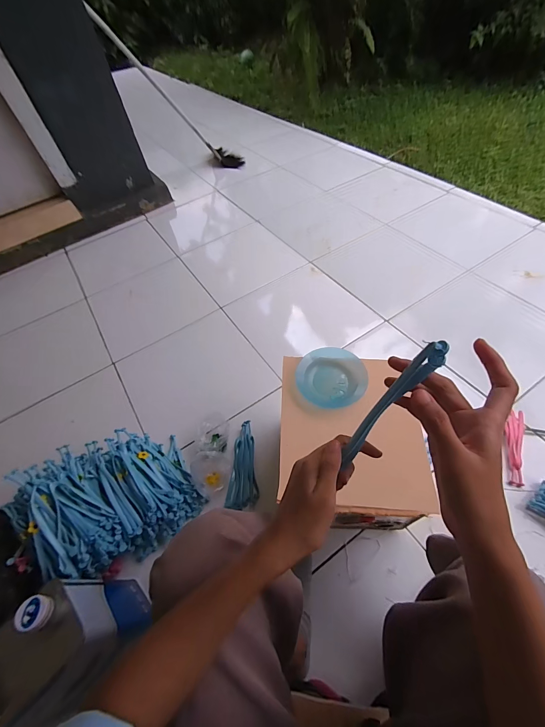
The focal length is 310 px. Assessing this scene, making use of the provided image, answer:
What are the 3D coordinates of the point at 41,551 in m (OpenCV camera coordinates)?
(-0.416, 0.339, 0.551)

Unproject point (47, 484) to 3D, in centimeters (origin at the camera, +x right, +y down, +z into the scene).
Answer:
(-42.6, 22.9, 57.8)

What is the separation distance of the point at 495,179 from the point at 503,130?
23.91 inches

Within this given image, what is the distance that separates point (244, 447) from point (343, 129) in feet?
8.354

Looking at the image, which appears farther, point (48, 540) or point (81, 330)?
point (81, 330)

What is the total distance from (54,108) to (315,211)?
103.7 centimetres

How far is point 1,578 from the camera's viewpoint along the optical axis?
549 millimetres

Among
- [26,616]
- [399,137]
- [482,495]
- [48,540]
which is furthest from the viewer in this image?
[399,137]

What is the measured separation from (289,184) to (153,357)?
123.1 cm

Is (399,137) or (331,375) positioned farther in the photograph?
(399,137)

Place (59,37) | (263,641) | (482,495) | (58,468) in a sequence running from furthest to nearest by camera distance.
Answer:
(59,37), (58,468), (263,641), (482,495)

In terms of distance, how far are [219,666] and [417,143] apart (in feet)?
8.602

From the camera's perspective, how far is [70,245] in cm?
136.1

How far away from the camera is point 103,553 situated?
57.3 centimetres

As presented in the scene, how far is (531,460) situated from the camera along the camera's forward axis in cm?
66.6

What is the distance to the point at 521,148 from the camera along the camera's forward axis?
1859mm

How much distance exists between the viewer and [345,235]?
1.224m

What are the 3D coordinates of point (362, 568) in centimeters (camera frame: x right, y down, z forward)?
(17.9, 40.6, 60.8)

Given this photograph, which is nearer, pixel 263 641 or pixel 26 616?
pixel 263 641

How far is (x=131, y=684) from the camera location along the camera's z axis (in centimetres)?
24.3

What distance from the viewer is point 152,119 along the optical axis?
1.419 meters

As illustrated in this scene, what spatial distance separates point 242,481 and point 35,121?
143.5 cm

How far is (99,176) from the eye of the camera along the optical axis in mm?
1294
